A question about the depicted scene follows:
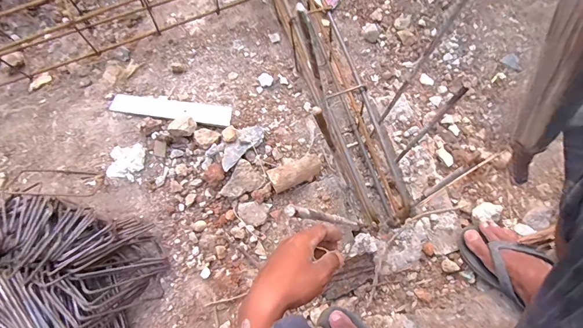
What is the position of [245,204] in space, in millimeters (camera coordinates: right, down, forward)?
(-94, 82, 700)

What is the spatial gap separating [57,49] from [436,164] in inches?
38.15

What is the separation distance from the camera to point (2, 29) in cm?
87.2

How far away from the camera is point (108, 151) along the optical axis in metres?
0.713

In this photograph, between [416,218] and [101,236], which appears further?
[416,218]

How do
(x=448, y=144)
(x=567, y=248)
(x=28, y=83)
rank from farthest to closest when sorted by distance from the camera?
(x=28, y=83)
(x=448, y=144)
(x=567, y=248)

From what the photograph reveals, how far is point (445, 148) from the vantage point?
2.536ft

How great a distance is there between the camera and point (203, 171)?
706mm

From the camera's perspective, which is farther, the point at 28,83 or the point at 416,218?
the point at 28,83

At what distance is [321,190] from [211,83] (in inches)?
13.97

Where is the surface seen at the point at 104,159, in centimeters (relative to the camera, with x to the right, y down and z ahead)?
(-38.5, -1.0, 70.9)

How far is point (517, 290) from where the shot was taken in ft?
1.919

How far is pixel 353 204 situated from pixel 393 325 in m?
0.245

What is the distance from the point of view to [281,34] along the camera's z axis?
0.890m

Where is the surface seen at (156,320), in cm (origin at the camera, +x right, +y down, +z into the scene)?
(-23.9, 27.9, 61.2)

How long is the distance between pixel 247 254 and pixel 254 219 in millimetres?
68

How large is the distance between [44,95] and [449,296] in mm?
990

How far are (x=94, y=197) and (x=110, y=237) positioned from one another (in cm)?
14.8

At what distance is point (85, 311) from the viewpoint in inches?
21.25

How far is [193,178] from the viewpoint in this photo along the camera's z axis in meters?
0.704

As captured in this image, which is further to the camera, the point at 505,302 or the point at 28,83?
the point at 28,83

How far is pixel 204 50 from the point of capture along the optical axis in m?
0.866

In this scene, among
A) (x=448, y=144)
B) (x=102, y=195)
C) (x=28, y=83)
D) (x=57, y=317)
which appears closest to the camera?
(x=57, y=317)
